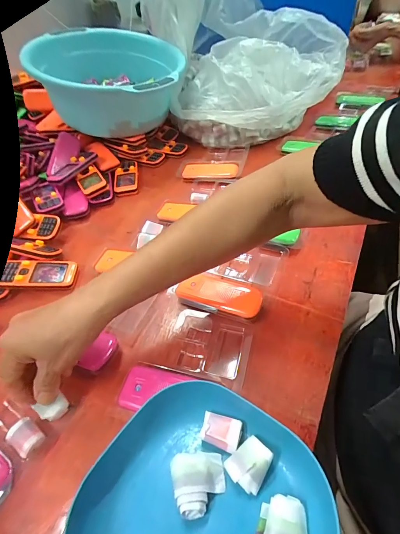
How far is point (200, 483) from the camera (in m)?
0.19
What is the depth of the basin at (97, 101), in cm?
58.4
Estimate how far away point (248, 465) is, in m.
0.20
